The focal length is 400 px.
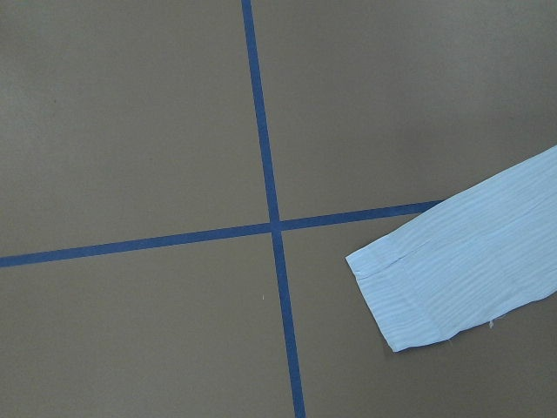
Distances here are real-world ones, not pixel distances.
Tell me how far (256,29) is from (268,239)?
0.220 meters

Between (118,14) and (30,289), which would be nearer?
(30,289)

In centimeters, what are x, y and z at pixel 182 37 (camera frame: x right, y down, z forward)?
(-10.1, -18.1, 42.2)

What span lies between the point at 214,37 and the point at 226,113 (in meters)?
0.083

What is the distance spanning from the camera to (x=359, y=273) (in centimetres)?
39.1

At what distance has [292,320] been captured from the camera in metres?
0.388

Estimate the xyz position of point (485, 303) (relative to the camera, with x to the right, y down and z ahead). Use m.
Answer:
(0.198, 0.088, 0.388)

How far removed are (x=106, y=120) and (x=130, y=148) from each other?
0.039m

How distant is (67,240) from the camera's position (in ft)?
1.301

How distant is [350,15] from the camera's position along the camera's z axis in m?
0.425

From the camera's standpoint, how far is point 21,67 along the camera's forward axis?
16.43 inches

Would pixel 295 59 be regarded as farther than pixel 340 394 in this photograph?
Yes

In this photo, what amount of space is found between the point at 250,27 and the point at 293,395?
37.1 cm

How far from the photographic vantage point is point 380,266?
38.9 centimetres

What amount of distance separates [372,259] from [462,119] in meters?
0.171

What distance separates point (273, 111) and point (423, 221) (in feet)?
0.609

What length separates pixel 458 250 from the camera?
1.294ft

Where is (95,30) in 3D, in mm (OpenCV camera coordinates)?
(-192, -190, 422)

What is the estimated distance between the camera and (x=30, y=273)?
0.393 meters

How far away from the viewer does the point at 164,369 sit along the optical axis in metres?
0.383
